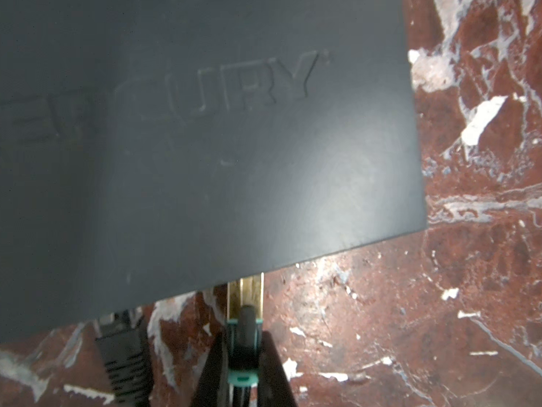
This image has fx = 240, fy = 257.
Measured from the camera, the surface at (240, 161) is 7.2 cm away.
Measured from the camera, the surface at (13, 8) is 5.5 cm away.
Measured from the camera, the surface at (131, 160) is 6.4 cm away.
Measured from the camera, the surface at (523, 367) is 13.6 cm away.
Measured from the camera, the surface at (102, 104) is 6.2 cm away.
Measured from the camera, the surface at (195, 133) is 6.9 cm away.
